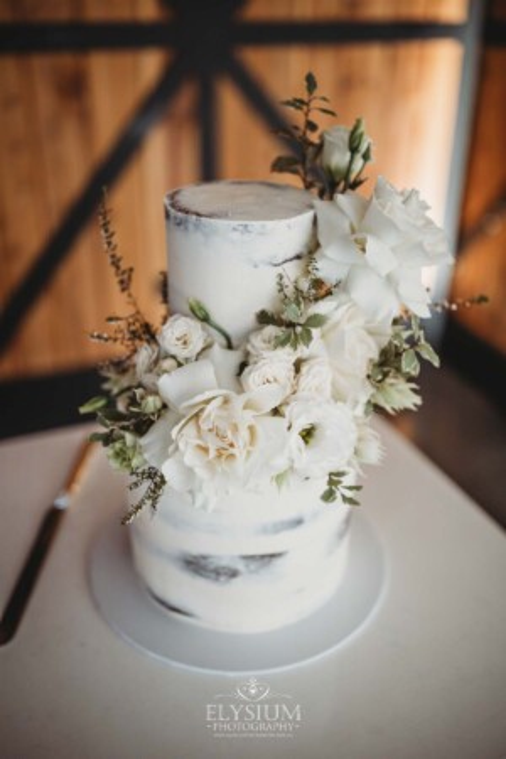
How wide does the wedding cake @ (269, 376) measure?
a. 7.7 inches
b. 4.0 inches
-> a
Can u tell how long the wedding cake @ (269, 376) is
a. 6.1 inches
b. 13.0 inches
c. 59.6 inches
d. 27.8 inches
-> b
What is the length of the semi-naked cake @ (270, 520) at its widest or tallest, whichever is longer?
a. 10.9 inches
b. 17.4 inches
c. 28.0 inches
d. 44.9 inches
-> a
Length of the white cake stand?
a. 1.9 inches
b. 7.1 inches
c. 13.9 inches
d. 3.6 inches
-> b
